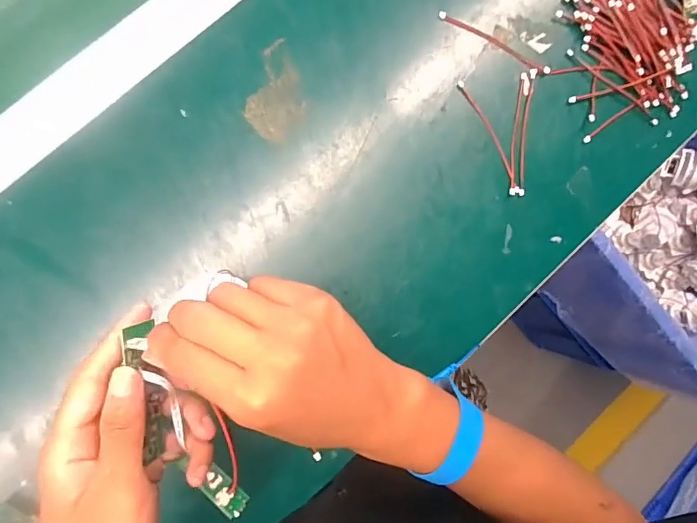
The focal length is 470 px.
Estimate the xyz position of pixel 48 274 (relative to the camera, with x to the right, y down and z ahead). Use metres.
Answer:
(-0.224, 0.011, 0.371)

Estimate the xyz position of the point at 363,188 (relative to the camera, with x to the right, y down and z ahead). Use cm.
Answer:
(1.3, -6.0, 39.5)

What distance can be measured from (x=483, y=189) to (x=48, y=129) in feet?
1.138

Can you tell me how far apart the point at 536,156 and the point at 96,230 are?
1.202ft

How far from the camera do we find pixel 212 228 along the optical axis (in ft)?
1.264

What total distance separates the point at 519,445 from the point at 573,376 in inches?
42.04

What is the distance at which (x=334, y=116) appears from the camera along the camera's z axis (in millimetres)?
395

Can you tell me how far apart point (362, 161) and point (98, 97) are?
0.207m

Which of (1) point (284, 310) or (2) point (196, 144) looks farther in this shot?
(2) point (196, 144)

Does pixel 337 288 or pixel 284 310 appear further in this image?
pixel 337 288

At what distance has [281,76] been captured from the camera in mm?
391

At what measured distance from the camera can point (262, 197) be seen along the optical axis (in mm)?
388

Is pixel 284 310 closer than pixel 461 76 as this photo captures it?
Yes

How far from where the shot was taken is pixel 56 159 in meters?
0.372

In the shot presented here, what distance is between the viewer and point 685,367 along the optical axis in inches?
24.11

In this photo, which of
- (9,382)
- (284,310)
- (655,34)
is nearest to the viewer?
(284,310)

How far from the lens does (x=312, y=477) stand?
1.261 feet

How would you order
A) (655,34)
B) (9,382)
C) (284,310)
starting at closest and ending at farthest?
(284,310) < (9,382) < (655,34)

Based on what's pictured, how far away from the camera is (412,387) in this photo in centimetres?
26.8

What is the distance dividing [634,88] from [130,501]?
0.488 m

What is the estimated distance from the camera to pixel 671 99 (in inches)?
16.38

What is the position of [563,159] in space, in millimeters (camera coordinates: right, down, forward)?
(192, -91, 414)

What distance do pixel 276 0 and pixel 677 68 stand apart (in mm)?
356
